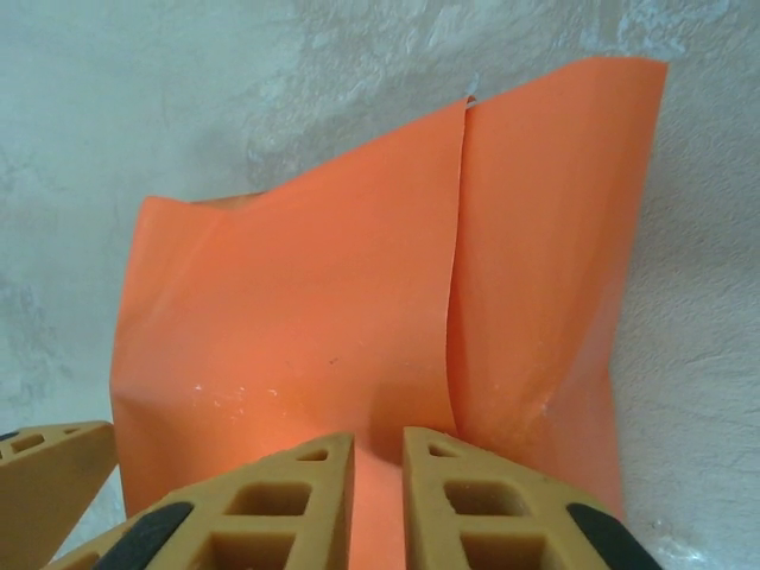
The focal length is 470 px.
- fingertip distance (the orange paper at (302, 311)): 4 cm
